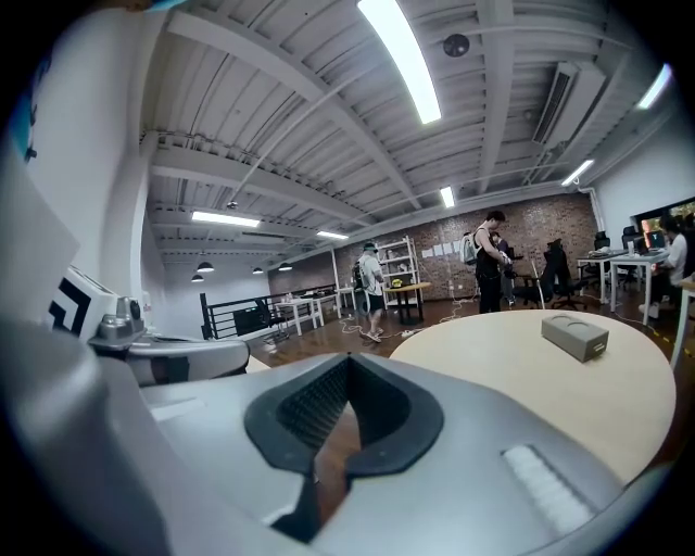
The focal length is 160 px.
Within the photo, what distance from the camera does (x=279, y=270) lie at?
5683 millimetres

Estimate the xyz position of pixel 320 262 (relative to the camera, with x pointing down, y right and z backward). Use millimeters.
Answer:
(-321, -1012, -5380)

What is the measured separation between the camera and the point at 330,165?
236.9cm

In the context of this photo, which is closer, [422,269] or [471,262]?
[471,262]

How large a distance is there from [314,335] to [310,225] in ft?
10.669

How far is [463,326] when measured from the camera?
709mm

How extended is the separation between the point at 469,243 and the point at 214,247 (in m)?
6.110

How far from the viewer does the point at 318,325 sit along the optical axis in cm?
400.3

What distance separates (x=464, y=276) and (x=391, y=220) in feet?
8.202

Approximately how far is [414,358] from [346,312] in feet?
14.800

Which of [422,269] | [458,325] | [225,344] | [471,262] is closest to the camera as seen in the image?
[225,344]

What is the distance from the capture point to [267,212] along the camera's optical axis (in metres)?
3.487

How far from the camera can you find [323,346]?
2556 mm

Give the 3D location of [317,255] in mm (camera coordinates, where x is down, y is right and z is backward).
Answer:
(-544, -1132, -5418)

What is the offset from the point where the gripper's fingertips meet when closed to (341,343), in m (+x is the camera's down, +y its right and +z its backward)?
(1.160, -0.157, -2.510)

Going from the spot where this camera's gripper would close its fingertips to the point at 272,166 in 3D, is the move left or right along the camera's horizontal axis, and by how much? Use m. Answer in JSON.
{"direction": "left", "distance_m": 1.193}

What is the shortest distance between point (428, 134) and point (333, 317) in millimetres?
4546

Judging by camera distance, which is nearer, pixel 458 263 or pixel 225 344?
pixel 225 344

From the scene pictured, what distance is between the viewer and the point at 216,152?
57.34 inches

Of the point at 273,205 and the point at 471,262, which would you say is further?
the point at 273,205

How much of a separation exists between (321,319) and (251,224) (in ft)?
8.676

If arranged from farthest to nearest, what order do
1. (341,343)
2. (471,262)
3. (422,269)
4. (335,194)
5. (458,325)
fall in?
(422,269), (335,194), (341,343), (471,262), (458,325)

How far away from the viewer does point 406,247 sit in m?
4.538

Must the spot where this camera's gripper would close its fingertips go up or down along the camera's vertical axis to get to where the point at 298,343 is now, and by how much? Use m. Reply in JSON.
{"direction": "down", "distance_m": 1.299}

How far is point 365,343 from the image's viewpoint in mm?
2472

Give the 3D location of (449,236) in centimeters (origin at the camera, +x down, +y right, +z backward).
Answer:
(-96.4, 264.2, -398.8)

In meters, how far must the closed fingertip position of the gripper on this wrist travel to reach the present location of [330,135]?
2.437
